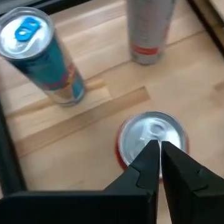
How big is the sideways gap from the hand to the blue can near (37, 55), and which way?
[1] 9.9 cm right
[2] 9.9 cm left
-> 2
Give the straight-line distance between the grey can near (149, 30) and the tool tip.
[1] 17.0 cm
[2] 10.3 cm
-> 1
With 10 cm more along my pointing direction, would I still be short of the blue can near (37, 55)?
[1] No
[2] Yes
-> 1
